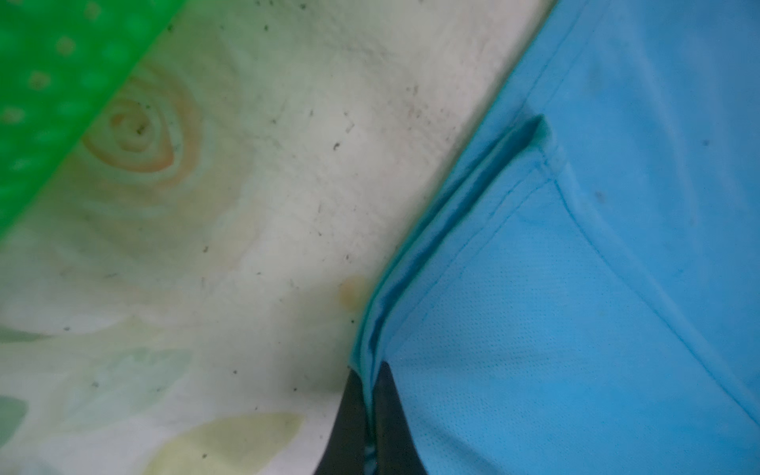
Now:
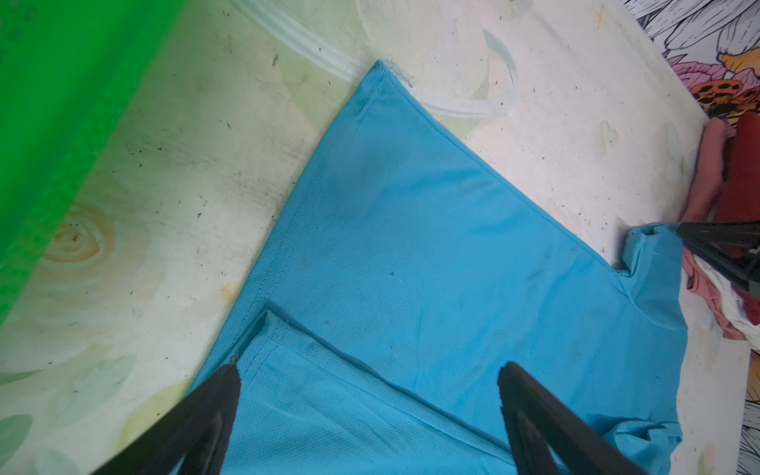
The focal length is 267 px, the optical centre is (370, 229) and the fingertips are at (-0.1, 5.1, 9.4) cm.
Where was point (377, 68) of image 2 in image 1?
out of view
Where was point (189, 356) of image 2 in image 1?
[268, 379]
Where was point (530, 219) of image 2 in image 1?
out of view
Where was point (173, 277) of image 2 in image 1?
[274, 242]
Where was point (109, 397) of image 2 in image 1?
[140, 408]
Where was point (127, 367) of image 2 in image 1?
[176, 370]
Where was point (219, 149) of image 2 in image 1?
[395, 35]
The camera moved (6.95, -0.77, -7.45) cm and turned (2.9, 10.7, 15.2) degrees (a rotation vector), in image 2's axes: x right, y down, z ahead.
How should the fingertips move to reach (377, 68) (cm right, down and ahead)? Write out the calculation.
Same point in image 1: out of view, so can't triangulate
Estimated depth ≈ 20.5 cm
Right of the camera ≈ 0.5 cm
Down from the camera ≈ -11.5 cm
Offset = (right, down, depth) − fingertips = (0.5, -11.5, 20.5) − (-0.1, 5.1, 9.4) = (0.6, -16.6, 11.1) cm
Between the fingers? no
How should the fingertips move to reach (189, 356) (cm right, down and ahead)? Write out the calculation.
Same point in image 1: (268, 379)
Lens distortion: small
Without the rotation = (268, 379) rotated by (-2.9, -10.7, -15.2) degrees = (254, 442)
Disparity in y = 442 − 356 = 86 px
Pixels from centre = 442 − 229 = 213 px
Depth = (focal length × move down − pixels from centre × move ahead) / disparity = (267 × (-0.77) − 213 × (-7.45)) / 86 = (-205.59 − (-1586.85)) / 86 = 1381.26 / 86 = 16.1 cm
Right of the camera ≈ -11.0 cm
Down from the camera ≈ 7.1 cm
Offset = (right, down, depth) − fingertips = (-11.0, 7.1, 16.1) − (-0.1, 5.1, 9.4) = (-10.9, 2.0, 6.7) cm
Between the fingers? no
